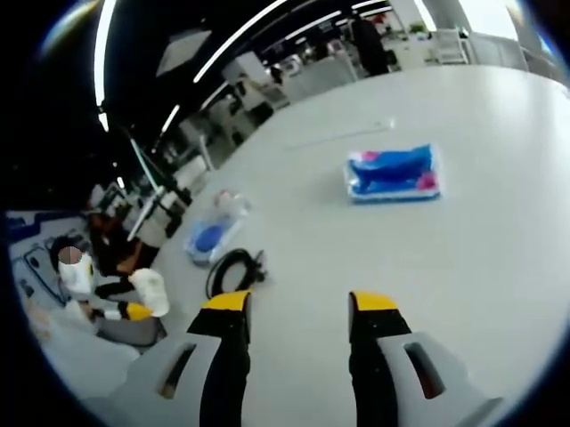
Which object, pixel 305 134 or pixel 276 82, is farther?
pixel 276 82

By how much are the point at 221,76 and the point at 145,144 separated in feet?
8.055

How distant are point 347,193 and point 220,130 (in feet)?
14.252

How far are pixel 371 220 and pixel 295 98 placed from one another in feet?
3.609

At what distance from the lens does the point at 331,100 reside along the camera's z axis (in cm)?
69.3

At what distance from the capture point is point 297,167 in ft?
1.390

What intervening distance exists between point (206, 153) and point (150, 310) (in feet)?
5.014

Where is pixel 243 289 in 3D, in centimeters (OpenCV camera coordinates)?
(-7.3, 11.4, 24.1)

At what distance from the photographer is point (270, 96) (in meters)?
2.739

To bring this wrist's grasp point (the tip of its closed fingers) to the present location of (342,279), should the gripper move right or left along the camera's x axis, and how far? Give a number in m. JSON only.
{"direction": "right", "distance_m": 0.040}

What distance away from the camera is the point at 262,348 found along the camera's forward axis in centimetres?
17.5

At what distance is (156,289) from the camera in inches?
10.70

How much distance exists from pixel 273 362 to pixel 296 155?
1.449 feet

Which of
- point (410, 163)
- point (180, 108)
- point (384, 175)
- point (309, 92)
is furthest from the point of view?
point (180, 108)

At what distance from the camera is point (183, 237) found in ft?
1.716

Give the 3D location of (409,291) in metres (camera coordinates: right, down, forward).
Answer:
(0.109, 0.080, 0.144)

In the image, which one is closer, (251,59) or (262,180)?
(262,180)

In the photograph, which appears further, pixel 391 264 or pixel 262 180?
pixel 262 180

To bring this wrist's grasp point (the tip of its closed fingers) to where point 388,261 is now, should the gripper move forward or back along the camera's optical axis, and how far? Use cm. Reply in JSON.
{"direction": "forward", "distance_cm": 5.0}

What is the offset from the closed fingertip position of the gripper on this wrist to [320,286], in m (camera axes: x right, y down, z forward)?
(0.017, 0.034, 0.075)

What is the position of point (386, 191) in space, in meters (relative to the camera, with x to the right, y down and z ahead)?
(0.123, -0.023, 0.235)

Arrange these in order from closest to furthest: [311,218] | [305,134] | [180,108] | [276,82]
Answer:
1. [311,218]
2. [305,134]
3. [276,82]
4. [180,108]

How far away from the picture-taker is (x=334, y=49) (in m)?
2.198

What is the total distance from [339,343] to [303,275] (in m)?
0.099

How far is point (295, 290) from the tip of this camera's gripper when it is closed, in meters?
0.098

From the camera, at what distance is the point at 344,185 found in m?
0.298

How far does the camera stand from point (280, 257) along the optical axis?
10.40 inches
